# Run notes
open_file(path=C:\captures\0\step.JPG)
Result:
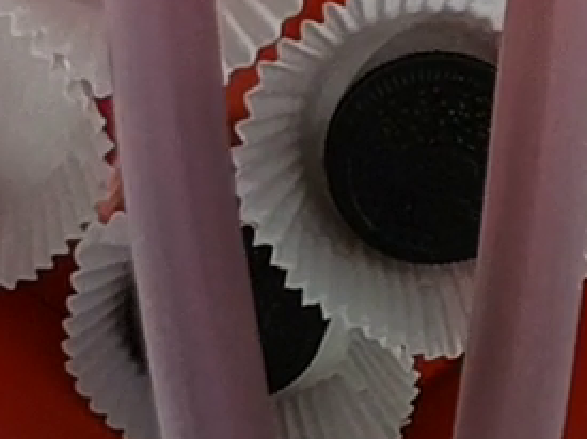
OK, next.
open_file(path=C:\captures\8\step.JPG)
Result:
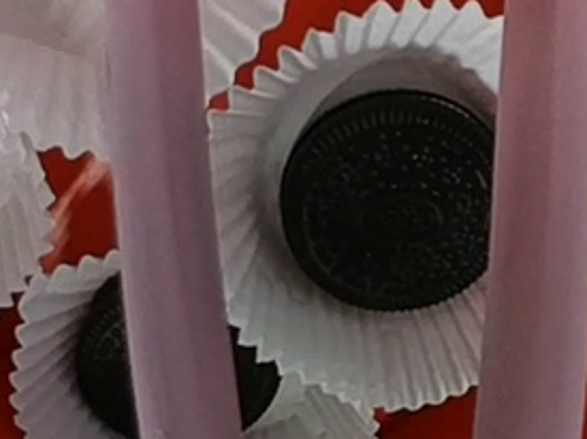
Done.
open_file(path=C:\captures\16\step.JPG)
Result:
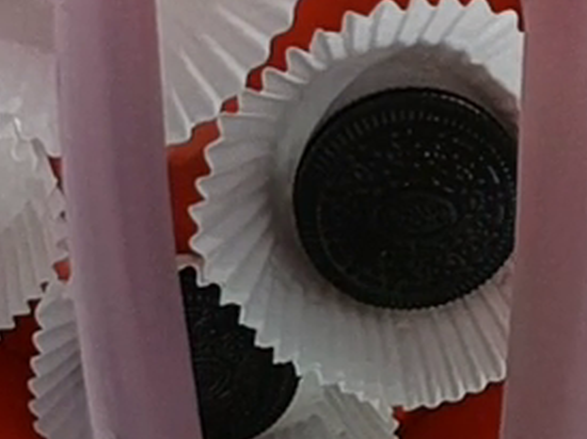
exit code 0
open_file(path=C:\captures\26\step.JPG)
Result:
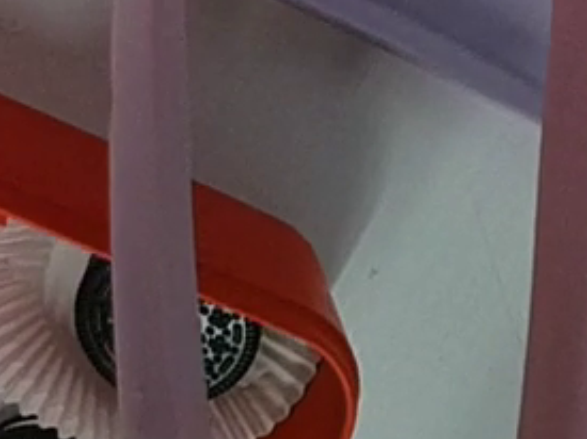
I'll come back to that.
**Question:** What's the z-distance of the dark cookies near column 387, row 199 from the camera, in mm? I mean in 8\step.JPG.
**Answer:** 136 mm.

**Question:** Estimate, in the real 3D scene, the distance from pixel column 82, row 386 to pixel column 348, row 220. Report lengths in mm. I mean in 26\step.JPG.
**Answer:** 79 mm.

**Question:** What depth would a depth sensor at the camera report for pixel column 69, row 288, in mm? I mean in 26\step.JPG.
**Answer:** 169 mm.

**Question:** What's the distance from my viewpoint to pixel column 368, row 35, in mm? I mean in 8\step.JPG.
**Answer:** 121 mm.

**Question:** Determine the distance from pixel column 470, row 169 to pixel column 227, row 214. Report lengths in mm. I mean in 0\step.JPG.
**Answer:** 89 mm.

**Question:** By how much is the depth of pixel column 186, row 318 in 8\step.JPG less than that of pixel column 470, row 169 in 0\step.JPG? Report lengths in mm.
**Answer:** 82 mm.

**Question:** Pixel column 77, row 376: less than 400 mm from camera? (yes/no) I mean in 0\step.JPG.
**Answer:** Yes.

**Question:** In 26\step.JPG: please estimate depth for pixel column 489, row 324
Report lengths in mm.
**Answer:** 200 mm.

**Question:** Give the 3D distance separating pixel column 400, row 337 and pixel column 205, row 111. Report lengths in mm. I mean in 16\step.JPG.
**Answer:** 62 mm.

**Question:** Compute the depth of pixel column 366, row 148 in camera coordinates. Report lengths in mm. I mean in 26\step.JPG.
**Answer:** 181 mm.

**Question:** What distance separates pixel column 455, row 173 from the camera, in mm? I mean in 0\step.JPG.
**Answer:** 145 mm.

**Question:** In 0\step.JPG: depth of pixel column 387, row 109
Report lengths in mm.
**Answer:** 141 mm.

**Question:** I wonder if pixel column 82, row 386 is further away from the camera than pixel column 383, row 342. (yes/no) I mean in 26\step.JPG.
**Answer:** No.

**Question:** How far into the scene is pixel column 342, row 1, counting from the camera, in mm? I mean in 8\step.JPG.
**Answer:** 127 mm.

